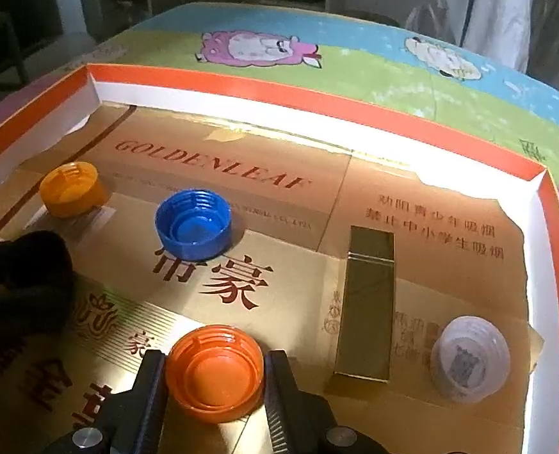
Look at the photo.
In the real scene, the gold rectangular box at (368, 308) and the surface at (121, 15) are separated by 212.4 centimeters, point to point.
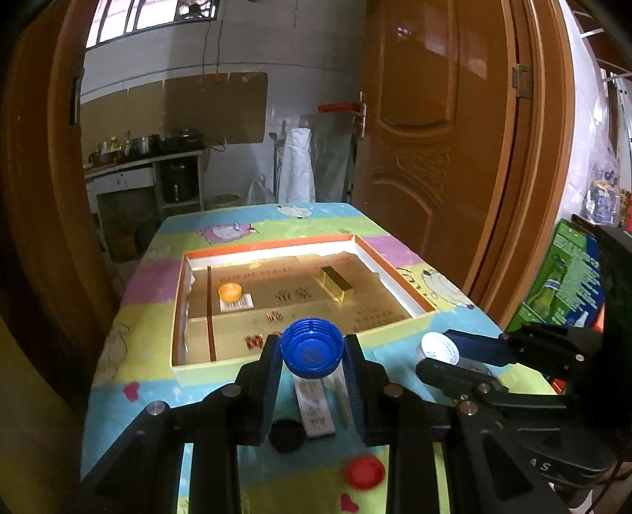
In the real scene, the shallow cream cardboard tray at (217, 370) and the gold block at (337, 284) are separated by 18.9 centimeters, point to point.
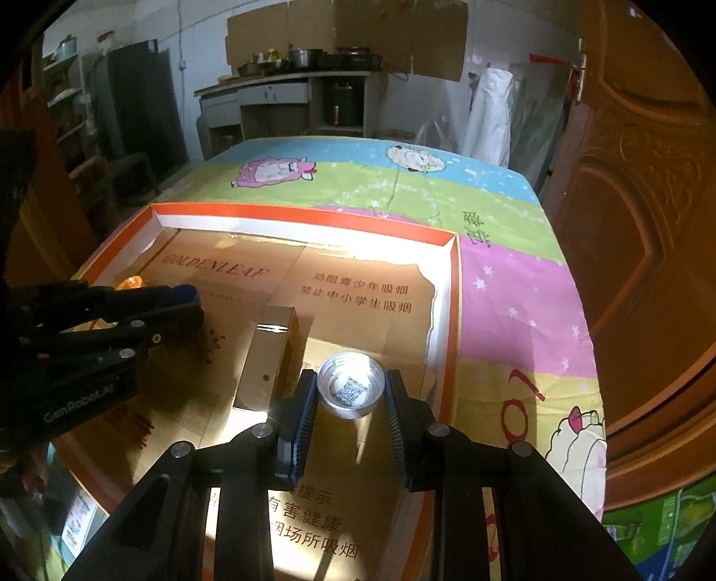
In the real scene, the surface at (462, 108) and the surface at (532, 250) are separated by 182.2 centimeters, point to point.
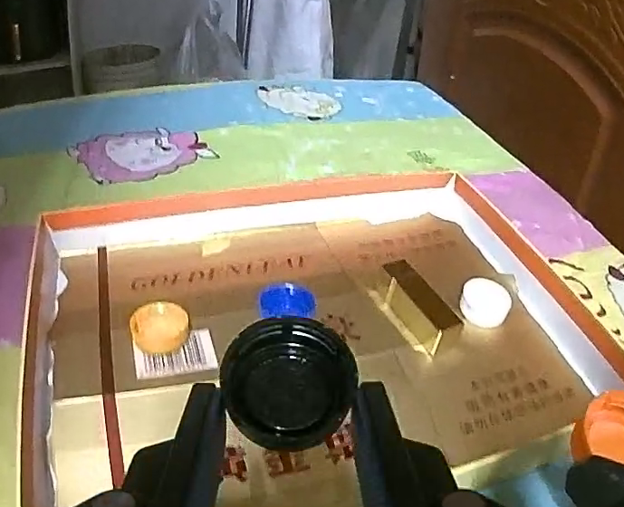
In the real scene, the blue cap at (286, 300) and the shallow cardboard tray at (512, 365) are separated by 13.2 centimeters, point to point.
